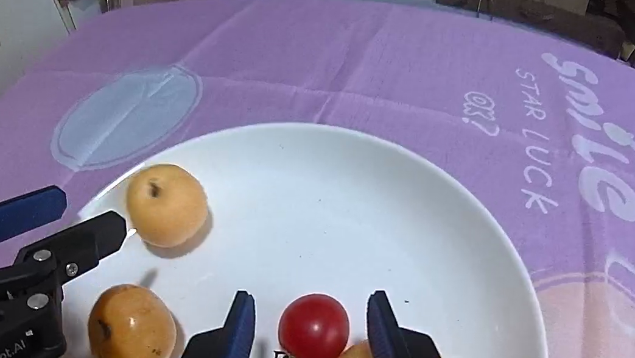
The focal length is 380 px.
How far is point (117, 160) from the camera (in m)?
0.275
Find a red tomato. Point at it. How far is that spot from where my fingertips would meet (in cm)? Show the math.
Where the fingertips would meet: pixel (312, 313), depth ≈ 12.9 cm
Red tomato: pixel (313, 327), depth ≈ 14.7 cm
Ahead = object depth - fingertip depth = 14.7 - 12.9 = 1.8 cm
Right of the fingertips ≈ 0.1 cm
Down from the fingertips ≈ 1.1 cm
Distance = √(ahead² + right² + down²) = √(1.8² + 0.1² + 1.1²) = 2.1 cm
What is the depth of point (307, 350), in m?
0.146
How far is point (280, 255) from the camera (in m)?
0.203
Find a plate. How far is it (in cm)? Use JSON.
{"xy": [313, 208], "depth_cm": 21.5}
